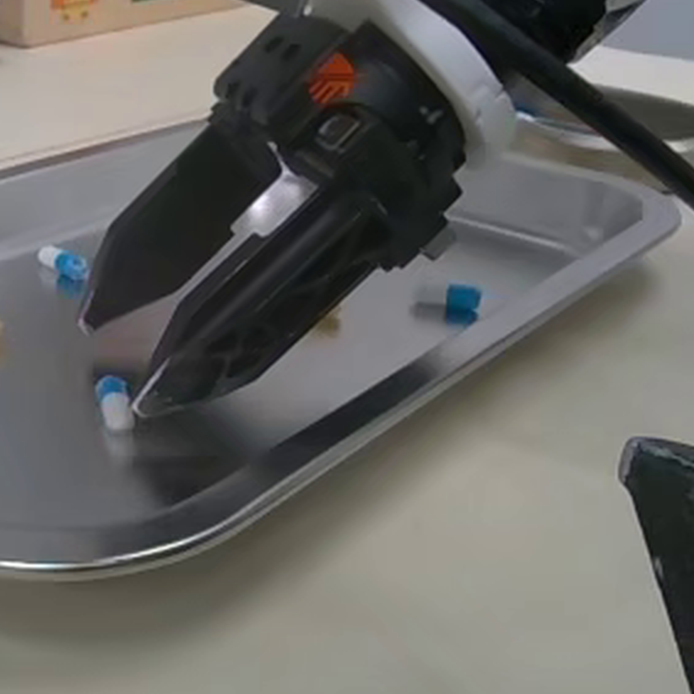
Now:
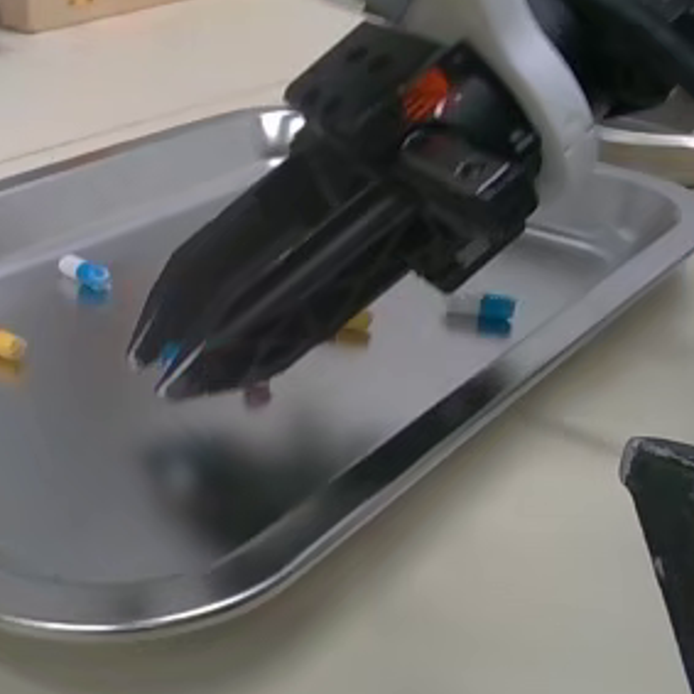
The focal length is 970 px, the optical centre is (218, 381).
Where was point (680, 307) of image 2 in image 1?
[644, 298]
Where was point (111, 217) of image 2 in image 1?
[93, 213]
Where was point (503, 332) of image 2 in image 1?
[469, 320]
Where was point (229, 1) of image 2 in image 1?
[221, 19]
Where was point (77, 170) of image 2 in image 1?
[59, 167]
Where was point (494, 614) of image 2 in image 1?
[442, 573]
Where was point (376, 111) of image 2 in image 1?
moved
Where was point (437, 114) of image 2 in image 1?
moved
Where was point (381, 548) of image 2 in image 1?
[336, 512]
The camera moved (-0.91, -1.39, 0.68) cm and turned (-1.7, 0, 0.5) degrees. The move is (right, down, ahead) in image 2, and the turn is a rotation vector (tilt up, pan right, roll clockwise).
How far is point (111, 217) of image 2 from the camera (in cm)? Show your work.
In image 1: (93, 213)
Lens distortion: small
Without the rotation = (93, 213) rotated by (1.7, 0, -0.5) degrees = (91, 184)
Shift in y = 184 - 217 = -33 px
Pixels from centre = 184 - 381 = -197 px
Depth = (focal length * move down - pixels from centre * move ahead) / shift = (970 * (-1.39) - (-197) * 0.68) / (-33) = (-1348.3 - (-133.96)) / (-33) = -1214.34 / (-33) = 36.8 cm
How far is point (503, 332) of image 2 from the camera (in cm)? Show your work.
In image 1: (469, 320)
Lens distortion: small
Without the rotation = (469, 320) rotated by (1.7, 0, -0.5) degrees = (469, 289)
Shift in y = 289 - 332 = -43 px
Pixels from centre = 289 - 381 = -92 px
Depth = (focal length * move down - pixels from centre * move ahead) / shift = (970 * (-1.39) - (-92) * 0.68) / (-43) = (-1348.3 - (-62.56)) / (-43) = -1285.74 / (-43) = 29.9 cm
